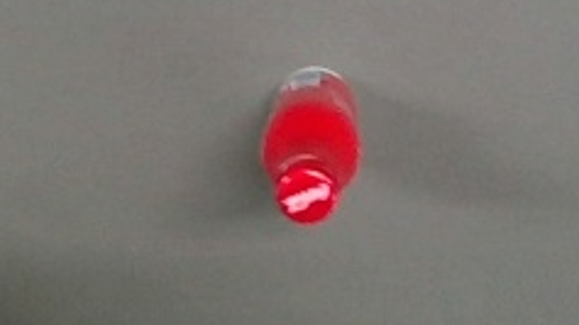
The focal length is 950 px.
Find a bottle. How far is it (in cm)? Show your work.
Position in the image: (311, 142)
Opposite edges: (262, 146), (360, 146)
Size in pixels = 360 − 262 = 98 px
Actual size ≈ 4.9 cm
Depth = focal length × actual size ÷ size in pixels = 950 × 4.9 ÷ 98 = 47.5 cm
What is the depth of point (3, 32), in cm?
59.6
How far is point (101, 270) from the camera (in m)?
0.624
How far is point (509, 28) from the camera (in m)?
0.591
